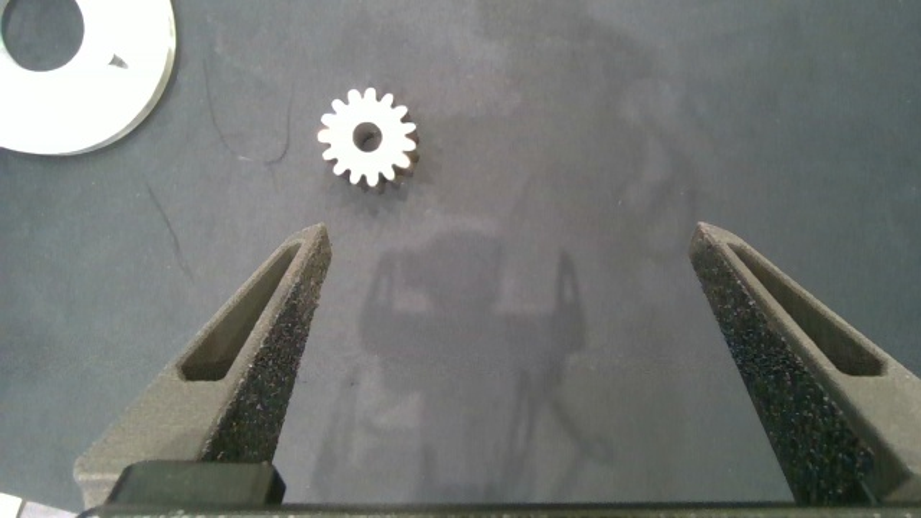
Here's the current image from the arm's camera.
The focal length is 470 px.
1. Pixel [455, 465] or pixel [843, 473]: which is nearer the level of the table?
pixel [455, 465]
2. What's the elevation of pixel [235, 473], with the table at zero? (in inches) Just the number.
8
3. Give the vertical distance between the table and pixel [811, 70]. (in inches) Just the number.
0
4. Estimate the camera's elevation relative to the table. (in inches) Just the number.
11
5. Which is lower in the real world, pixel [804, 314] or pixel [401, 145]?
pixel [401, 145]
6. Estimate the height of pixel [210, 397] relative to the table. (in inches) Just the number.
8
